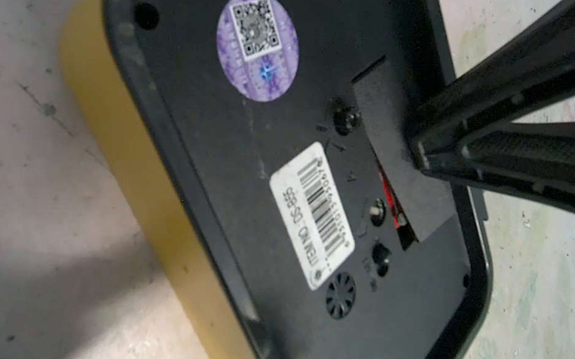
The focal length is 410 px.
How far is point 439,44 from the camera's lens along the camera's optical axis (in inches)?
5.26

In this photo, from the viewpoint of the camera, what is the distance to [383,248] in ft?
0.401

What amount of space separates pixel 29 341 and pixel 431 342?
0.117 m

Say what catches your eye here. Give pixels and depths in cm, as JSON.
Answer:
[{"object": "battery", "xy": [388, 195], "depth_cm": 12.7}]

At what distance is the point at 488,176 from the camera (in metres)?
0.120

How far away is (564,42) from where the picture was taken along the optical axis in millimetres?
93

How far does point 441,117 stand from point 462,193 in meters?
0.039

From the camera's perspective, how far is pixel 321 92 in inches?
4.18

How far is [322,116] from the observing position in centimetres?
10.7

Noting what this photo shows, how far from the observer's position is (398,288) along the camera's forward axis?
131mm

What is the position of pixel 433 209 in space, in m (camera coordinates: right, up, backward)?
(0.048, -0.009, -0.140)

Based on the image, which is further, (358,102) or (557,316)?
(557,316)

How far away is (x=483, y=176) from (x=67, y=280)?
0.114 metres

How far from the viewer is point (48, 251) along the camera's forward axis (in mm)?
98

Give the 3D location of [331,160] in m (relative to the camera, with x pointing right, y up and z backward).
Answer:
(0.012, 0.005, -0.110)

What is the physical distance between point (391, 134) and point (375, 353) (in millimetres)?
59

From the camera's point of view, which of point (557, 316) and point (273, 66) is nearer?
point (273, 66)

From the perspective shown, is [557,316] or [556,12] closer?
[556,12]
